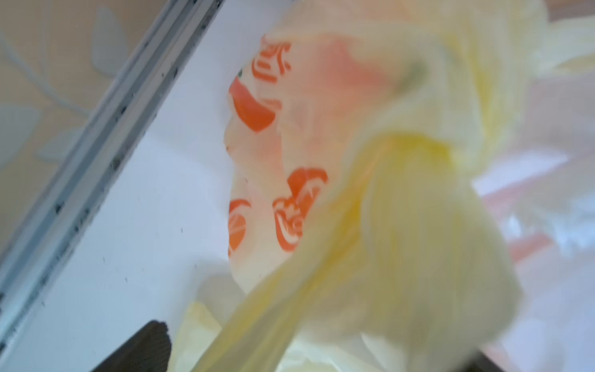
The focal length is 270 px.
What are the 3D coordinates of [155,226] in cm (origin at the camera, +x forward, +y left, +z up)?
(25.2, 13.3, -3.6)

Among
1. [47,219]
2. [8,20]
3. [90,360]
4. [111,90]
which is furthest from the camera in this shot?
[111,90]

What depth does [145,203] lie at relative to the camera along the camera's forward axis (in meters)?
0.254

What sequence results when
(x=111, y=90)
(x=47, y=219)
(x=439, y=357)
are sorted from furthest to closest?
(x=111, y=90)
(x=47, y=219)
(x=439, y=357)

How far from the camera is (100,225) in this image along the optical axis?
0.804 feet

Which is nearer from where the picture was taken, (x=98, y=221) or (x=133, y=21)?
(x=98, y=221)

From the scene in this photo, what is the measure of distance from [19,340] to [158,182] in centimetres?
16.2

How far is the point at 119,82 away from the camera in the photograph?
0.293 metres

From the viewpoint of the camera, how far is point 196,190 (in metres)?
0.262

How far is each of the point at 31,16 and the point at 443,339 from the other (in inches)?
11.67

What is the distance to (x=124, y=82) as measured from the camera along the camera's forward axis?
0.292 m

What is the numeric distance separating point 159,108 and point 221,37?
9.8cm

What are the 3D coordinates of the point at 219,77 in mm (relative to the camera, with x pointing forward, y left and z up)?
(282, 81, 107)

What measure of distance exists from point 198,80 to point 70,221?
17.6 cm

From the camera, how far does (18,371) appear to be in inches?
8.84

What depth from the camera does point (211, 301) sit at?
0.251m

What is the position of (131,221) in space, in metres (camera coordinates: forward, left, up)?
(0.250, 0.153, -0.031)

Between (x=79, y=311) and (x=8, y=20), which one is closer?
(x=8, y=20)

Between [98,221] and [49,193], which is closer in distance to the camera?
[98,221]

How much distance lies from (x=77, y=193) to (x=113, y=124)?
0.073 metres

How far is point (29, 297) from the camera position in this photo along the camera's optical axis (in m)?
0.240

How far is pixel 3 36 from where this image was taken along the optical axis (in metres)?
0.177

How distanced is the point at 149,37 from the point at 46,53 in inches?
4.58
